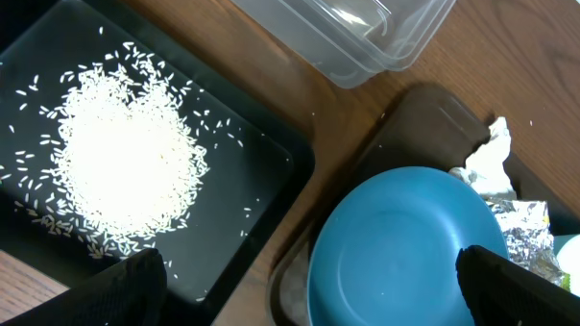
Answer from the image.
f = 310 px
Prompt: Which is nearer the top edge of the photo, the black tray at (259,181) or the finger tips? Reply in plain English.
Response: The black tray at (259,181) is nearer the top of the photo than the finger tips.

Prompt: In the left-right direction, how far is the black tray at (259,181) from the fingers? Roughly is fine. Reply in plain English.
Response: Lining my fingers up with the black tray takes a sideways move of 5 centimetres left.

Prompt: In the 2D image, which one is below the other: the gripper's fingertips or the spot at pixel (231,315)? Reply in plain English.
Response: The spot at pixel (231,315) appears below the gripper's fingertips in the 2D image.

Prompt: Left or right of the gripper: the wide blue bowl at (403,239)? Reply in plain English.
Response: From the hand's current position, the wide blue bowl is to the right.

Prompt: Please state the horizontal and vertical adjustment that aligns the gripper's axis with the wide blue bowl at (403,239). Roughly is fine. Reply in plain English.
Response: The alignment correction needed for the wide blue bowl at (403,239) in the tool frame is 10 centimetres right and 15 centimetres down.

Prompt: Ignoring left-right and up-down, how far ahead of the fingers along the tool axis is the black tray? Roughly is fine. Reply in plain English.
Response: To be level with the black tray, the gripper must still advance 18 centimetres.

